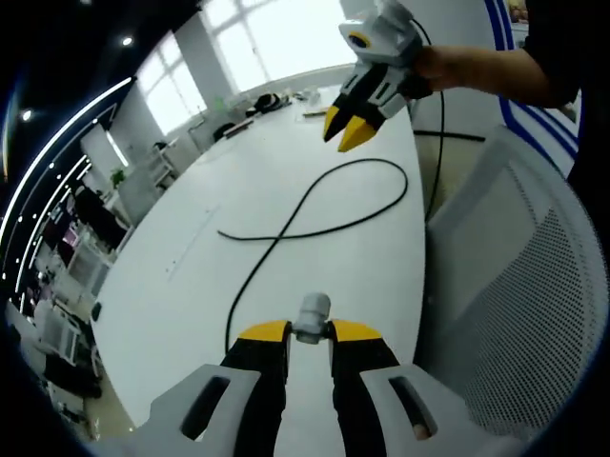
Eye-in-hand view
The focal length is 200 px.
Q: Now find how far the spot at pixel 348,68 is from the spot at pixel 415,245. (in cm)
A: 221.8
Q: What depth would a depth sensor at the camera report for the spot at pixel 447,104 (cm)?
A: 144.6
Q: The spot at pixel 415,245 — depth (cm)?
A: 31.4
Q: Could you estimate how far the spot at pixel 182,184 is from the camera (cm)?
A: 87.3
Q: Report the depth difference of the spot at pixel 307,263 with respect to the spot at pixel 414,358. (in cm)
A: 15.2
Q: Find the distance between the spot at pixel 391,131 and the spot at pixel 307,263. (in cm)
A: 55.7
